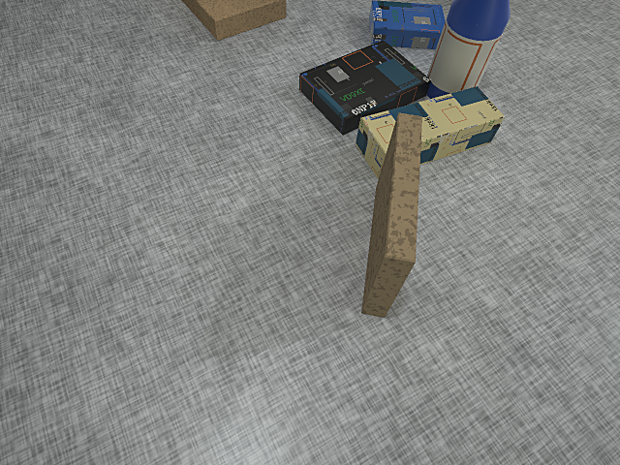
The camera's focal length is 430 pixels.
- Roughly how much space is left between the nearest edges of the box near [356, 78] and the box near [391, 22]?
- 2 cm
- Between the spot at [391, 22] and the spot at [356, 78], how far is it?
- 10 cm
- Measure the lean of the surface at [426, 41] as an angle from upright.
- 0 deg
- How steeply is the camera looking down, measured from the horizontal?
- 58 deg
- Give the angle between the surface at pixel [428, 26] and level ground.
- 2 deg
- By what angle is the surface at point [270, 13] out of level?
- 90 deg
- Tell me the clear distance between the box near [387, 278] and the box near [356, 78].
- 6 cm
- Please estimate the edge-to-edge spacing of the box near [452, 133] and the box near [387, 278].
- 1 cm
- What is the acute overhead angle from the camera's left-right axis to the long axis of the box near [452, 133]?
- 23 deg
